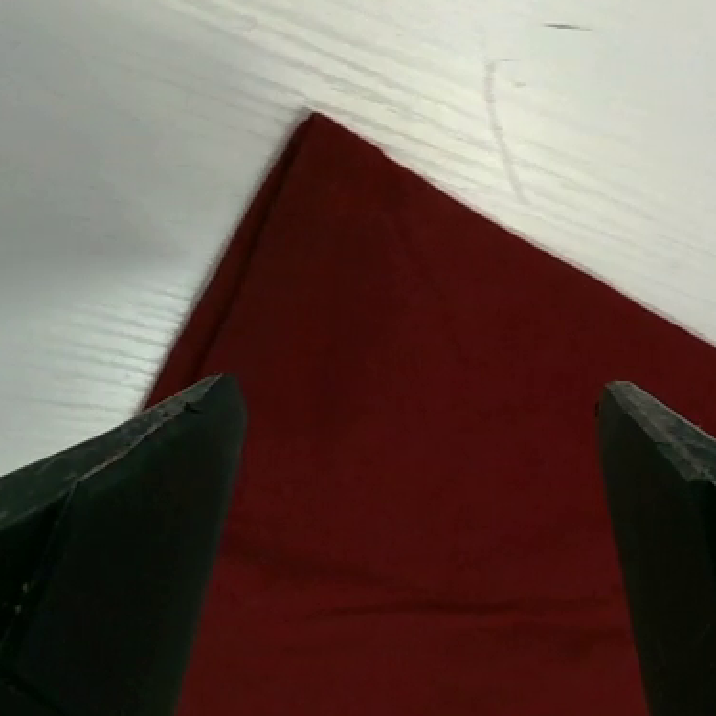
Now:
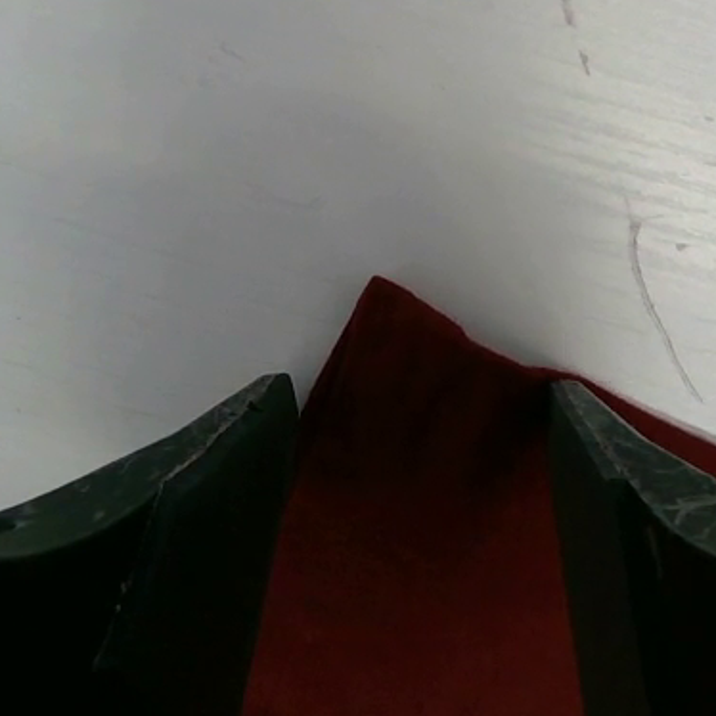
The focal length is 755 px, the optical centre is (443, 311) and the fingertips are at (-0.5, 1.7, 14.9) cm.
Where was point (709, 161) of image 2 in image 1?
[540, 22]
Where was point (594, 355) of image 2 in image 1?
[455, 166]
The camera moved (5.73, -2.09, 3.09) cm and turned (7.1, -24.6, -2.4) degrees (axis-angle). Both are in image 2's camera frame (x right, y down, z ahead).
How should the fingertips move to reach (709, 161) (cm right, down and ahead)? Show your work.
Match in image 1: (540, 22)
Lens distortion: small
Corrected for the turn = (540, 22) rotated by (-7.1, 24.6, 2.4) degrees = (913, 100)
Disparity in x = 913 - 709 = 204 px
Pixels from centre = 913 - 443 = 470 px
Depth = (focal length × move right - pixels from centre × move ahead) / disparity = (755 × 5.73 - 470 × 3.09) / 204 = (4326.15 - 1452.3) / 204 = 2873.85 / 204 = 14.1 cm
Right of the camera = (x - centre x) × depth / focal length = (709 - 443) × 14.1 / 755 = 5.0 cm
Down from the camera = (y - centre y) × depth / focal length = (161 - 311) × 14.1 / 755 = -2.8 cm
Offset = (right, down, depth) - fingertips = (5.0, -2.8, 14.1) - (-0.5, 1.7, 14.9) = (5.5, -4.5, -0.8) cm
Between the fingers? no
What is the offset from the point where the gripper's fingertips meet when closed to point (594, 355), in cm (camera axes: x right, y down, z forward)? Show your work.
Match in image 1: (455, 166)
Lens distortion: small
Corrected for the turn = (455, 166) rotated by (-7.1, 24.6, 2.4) degrees = (805, 260)
Disparity in x = 805 - 594 = 211 px
Pixels from centre = 805 - 443 = 362 px
Depth = (focal length × move right - pixels from centre × move ahead) / disparity = (755 × 5.73 - 362 × 3.09) / 211 = (4326.15 - 1118.58) / 211 = 3207.57 / 211 = 15.2 cm
Right of the camera = (x - centre x) × depth / focal length = (594 - 443) × 15.2 / 755 = 3.0 cm
Down from the camera = (y - centre y) × depth / focal length = (355 - 311) × 15.2 / 755 = 0.9 cm
Offset = (right, down, depth) - fingertips = (3.0, 0.9, 15.2) - (-0.5, 1.7, 14.9) = (3.5, -0.8, 0.3) cm
Between the fingers? maybe
